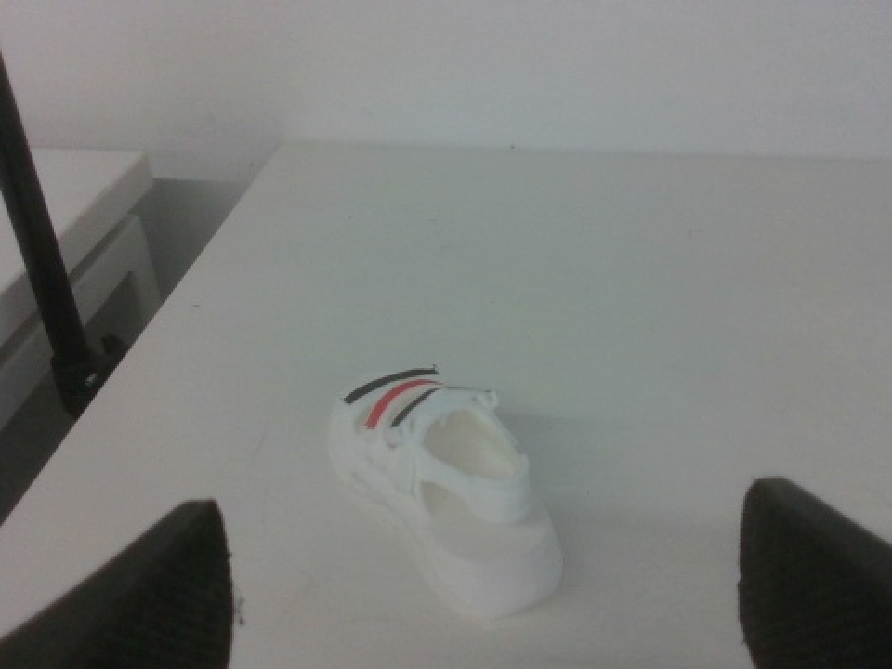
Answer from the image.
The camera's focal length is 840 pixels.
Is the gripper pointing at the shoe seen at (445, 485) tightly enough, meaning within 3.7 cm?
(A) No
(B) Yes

A

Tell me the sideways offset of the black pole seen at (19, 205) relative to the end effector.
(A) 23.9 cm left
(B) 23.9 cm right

A

